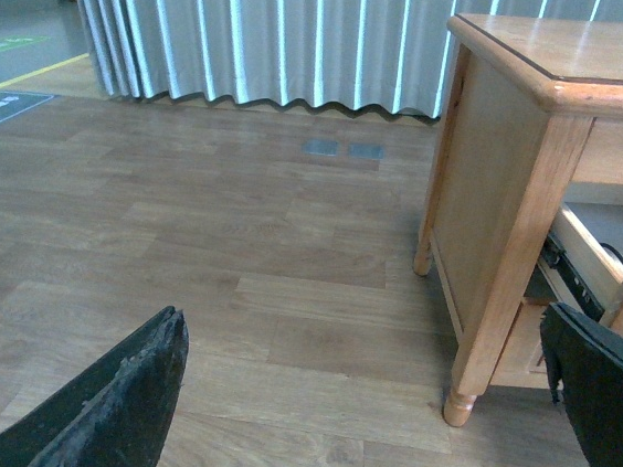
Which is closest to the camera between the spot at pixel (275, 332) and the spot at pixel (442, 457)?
The spot at pixel (442, 457).
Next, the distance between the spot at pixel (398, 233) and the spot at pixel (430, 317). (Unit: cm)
32.5 centimetres.
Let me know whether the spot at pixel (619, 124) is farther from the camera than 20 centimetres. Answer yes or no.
Yes.
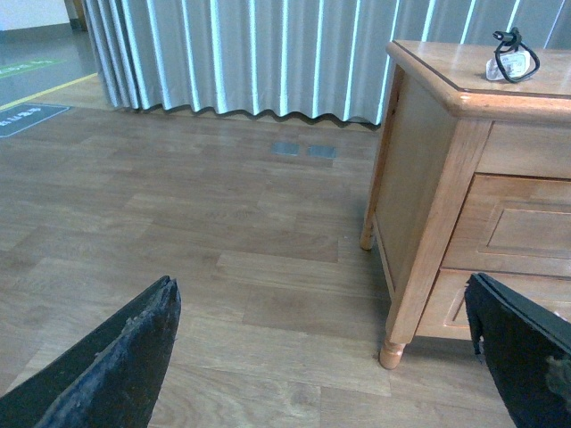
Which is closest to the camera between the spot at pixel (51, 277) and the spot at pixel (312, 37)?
The spot at pixel (51, 277).
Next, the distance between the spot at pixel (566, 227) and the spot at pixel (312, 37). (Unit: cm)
159.8 centimetres.
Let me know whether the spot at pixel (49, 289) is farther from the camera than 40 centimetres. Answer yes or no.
Yes.
